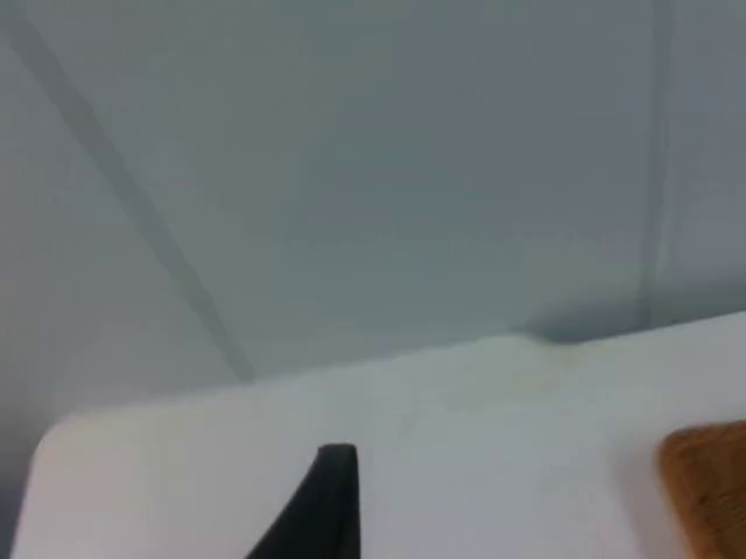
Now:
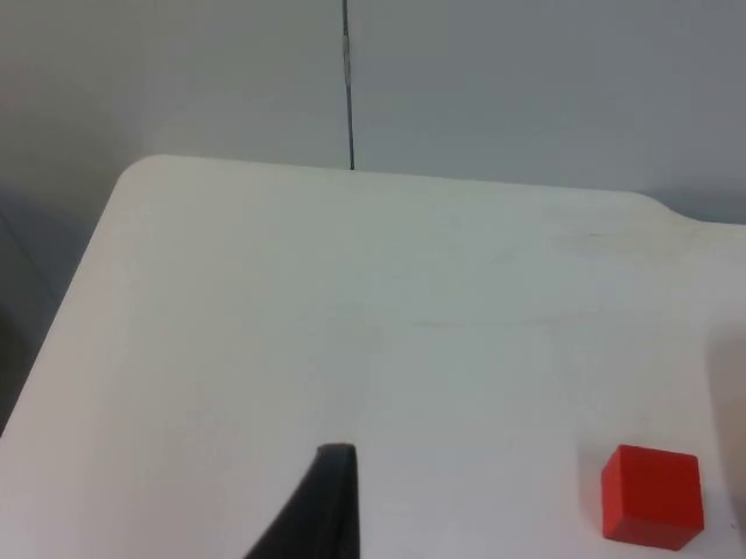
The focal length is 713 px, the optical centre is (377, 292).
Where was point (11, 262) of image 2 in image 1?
out of view
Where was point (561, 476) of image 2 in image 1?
out of view
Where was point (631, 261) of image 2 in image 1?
[504, 403]
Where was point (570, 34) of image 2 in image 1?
[370, 238]
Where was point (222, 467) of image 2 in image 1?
out of view
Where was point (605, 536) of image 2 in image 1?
out of view
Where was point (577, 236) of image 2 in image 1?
[451, 393]
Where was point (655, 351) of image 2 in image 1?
[546, 491]
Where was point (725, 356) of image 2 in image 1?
[610, 476]
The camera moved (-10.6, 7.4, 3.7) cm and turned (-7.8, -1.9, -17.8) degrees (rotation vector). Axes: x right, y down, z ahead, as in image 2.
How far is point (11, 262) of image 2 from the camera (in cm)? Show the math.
Same point in image 1: out of view, so can't triangulate
Depth by eye ~ 85.7 cm
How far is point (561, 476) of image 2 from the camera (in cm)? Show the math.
Same point in image 1: out of view, so can't triangulate
Depth by eye ~ 50.1 cm
